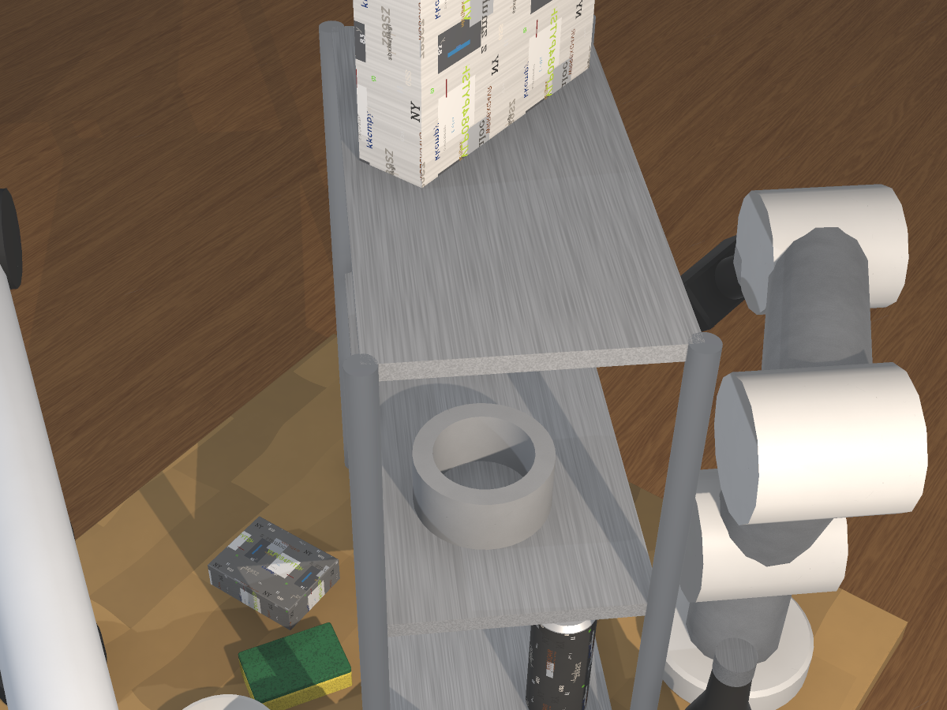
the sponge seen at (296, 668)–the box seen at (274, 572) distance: 0.1m
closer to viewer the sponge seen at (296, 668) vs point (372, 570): point (372, 570)
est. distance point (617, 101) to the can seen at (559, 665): 2.3m
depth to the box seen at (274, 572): 1.3m
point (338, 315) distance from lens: 1.3m
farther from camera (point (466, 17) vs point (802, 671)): point (802, 671)
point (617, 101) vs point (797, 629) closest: point (797, 629)
